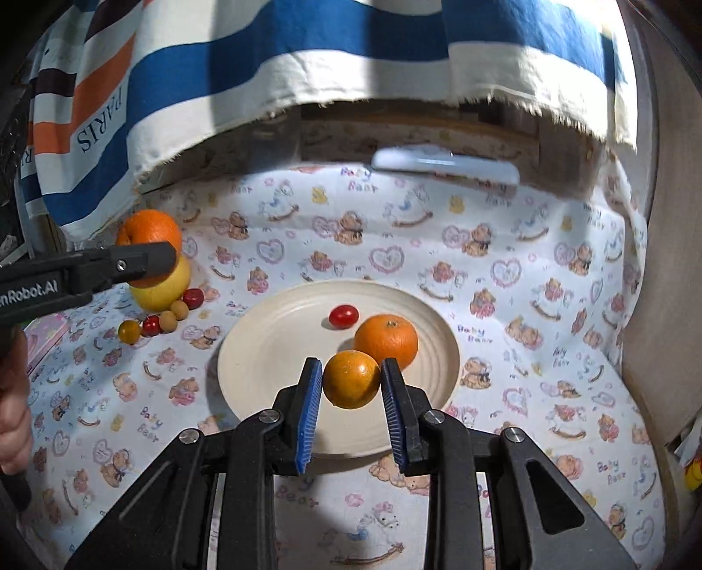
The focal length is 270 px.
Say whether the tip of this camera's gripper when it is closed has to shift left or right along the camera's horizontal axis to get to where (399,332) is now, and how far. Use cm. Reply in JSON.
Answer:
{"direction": "right", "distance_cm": 3.4}

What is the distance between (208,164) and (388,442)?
1.445 feet

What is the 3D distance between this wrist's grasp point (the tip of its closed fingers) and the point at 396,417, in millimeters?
52

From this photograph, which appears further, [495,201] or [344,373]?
[495,201]

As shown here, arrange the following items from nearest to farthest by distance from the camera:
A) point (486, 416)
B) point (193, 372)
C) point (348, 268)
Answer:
1. point (486, 416)
2. point (193, 372)
3. point (348, 268)

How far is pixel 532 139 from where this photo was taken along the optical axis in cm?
27.0

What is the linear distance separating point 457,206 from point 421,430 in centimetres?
21.5

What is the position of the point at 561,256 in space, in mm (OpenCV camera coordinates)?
(227, -43, 222)

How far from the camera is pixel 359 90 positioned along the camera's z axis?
0.18 meters

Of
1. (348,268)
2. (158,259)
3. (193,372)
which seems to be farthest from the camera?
(348,268)

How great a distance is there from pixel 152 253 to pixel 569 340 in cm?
38.2

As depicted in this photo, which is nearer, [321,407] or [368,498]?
[368,498]

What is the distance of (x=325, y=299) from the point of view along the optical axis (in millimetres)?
283

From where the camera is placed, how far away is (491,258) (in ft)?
0.83

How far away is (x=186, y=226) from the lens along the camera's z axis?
0.30 meters

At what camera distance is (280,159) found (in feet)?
0.86

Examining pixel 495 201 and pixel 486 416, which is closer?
pixel 486 416

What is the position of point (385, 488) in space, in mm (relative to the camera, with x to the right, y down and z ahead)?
(21, 118, 134)

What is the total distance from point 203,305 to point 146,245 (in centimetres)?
21.3

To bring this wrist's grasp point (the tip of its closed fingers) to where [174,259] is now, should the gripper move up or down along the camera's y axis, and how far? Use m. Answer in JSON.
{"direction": "up", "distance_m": 0.057}

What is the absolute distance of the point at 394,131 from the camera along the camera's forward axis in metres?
0.31

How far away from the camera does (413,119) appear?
12.18 inches

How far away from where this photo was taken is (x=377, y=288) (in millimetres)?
281

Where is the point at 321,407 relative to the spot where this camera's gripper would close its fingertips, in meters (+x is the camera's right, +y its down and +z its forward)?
(-0.023, 0.045, 0.055)

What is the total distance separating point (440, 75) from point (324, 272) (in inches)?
9.97

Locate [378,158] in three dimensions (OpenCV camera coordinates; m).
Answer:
(0.026, -0.127, 0.224)

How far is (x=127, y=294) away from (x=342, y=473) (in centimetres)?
41.9
